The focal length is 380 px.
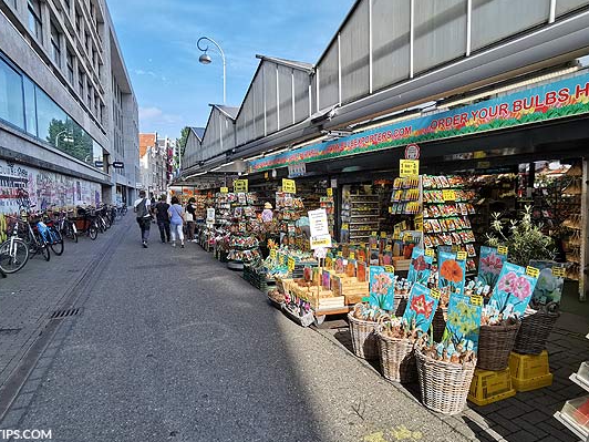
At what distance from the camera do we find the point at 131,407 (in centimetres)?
321

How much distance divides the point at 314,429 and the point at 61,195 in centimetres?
1805

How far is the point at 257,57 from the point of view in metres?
13.8

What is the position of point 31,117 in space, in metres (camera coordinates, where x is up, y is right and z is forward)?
(3.66, -9.34, 13.52)

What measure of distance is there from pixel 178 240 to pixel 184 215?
3.48ft

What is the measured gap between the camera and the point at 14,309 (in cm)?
599

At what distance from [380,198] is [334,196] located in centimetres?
114

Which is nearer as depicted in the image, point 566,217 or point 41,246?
point 566,217

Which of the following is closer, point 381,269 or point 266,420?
point 266,420

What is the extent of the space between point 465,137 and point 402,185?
1.39m

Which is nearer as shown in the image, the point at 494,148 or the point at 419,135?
the point at 494,148

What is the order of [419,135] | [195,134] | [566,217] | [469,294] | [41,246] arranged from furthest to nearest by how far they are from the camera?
[195,134], [41,246], [566,217], [419,135], [469,294]

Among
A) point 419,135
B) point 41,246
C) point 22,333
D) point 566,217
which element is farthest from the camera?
point 41,246

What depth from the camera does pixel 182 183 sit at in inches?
1139

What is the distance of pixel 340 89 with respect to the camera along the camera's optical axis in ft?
30.4

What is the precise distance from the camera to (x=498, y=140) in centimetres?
504

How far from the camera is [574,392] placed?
132 inches

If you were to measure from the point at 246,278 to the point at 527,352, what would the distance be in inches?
217

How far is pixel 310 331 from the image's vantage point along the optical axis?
197 inches

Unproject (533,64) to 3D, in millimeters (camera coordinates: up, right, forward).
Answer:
(1963, 3002, 4700)

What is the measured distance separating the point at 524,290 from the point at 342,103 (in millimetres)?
6830

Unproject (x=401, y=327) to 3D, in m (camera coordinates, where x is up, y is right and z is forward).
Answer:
(-1.06, 1.07, 3.75)

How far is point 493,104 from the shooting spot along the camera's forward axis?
5142 millimetres
